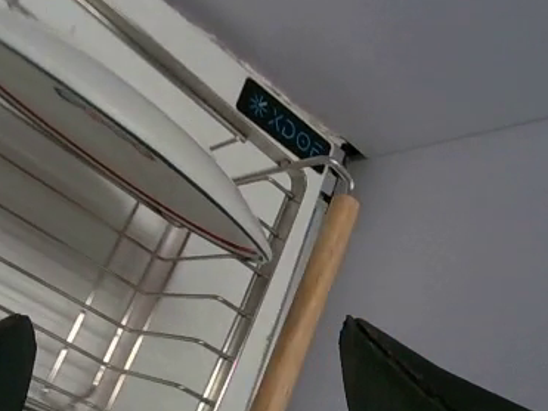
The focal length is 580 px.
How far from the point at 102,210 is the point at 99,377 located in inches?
4.43

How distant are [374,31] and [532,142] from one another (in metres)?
0.147

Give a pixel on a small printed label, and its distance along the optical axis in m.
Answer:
(281, 126), 0.521 m

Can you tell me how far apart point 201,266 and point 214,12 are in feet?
0.673

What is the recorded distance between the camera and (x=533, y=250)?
1.371 feet

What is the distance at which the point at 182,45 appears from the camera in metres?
0.463

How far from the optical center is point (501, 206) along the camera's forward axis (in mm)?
456

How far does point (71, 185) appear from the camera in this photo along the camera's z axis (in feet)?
1.225

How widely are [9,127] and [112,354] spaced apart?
0.161m

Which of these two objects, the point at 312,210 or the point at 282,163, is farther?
the point at 312,210

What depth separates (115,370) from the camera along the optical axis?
0.353m

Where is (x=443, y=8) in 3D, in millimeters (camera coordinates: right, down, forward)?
(109, -127, 405)

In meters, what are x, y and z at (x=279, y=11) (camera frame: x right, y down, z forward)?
(0.003, -0.146, 0.456)

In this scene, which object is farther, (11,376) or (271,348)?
(271,348)

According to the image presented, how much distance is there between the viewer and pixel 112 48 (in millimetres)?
420

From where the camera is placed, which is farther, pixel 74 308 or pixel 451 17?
pixel 451 17

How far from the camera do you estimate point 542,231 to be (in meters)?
0.421

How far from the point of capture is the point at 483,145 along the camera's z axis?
1.633ft
